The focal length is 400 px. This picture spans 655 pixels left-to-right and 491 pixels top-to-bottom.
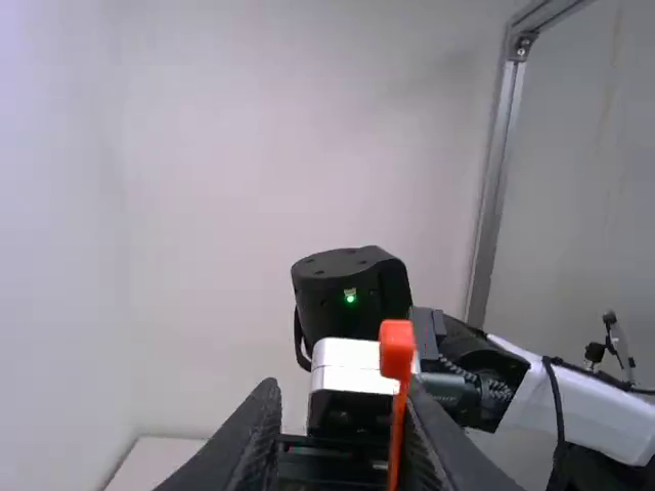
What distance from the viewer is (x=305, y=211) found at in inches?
34.73

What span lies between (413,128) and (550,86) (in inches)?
11.38

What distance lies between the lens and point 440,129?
2.772 feet

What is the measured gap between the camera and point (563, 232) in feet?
2.921

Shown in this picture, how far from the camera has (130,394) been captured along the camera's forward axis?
0.955 metres

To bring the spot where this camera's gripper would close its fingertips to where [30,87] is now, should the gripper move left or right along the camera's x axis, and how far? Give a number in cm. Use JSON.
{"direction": "left", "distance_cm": 45.3}

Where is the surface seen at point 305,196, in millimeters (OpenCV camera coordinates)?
(-67, -115, 875)

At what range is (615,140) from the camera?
843 mm

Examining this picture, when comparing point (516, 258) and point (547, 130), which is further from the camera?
point (516, 258)

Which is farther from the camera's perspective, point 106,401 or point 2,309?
point 106,401

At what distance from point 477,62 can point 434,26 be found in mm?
115

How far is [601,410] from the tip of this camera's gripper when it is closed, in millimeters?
335

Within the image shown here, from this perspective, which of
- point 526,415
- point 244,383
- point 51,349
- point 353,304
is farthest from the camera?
point 244,383

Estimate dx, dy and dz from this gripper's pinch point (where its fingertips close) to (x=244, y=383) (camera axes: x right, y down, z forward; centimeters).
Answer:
(-22.7, 29.4, 88.4)

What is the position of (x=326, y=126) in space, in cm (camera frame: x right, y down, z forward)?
(-2.0, -25.9, 84.0)

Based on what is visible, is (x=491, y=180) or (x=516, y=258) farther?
(x=516, y=258)

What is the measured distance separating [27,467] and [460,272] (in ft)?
2.881

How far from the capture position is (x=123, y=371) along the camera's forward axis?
91.4 cm

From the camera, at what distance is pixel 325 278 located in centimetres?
23.7

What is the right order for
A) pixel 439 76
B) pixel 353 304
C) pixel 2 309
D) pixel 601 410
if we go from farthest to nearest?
pixel 439 76, pixel 2 309, pixel 601 410, pixel 353 304

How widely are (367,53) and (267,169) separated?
313 mm

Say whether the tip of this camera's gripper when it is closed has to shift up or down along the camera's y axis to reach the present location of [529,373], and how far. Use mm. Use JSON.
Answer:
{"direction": "down", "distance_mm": 57}

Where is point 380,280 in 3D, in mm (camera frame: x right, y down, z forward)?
(28, 20, 253)

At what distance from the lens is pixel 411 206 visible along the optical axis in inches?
34.80

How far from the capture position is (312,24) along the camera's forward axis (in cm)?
79.2

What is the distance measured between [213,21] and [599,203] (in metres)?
0.900

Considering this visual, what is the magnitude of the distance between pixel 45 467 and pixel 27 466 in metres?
0.050
